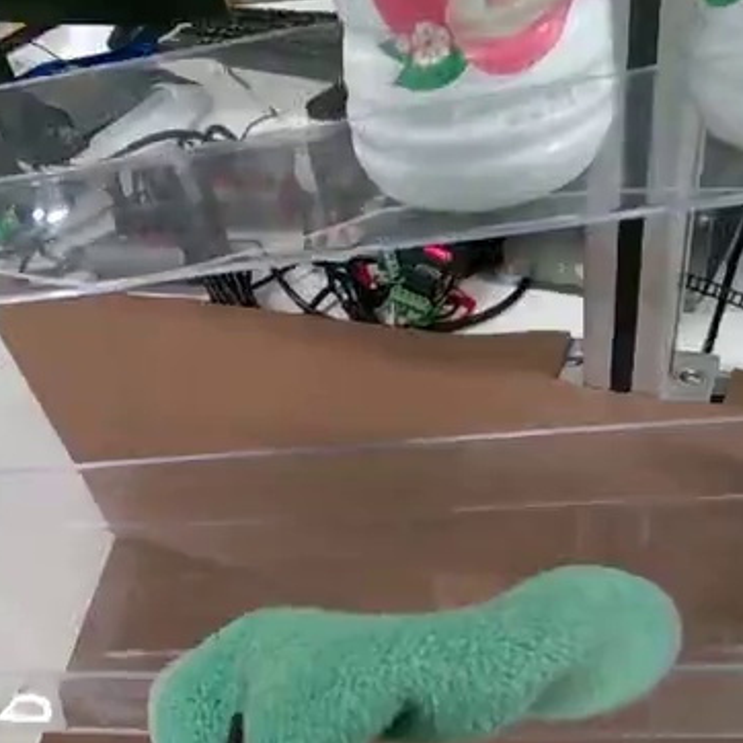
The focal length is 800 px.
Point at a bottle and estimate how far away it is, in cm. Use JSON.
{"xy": [481, 79], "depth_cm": 16.7}
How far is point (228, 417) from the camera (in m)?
0.457
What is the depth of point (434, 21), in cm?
16.1
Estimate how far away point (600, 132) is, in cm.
18.3
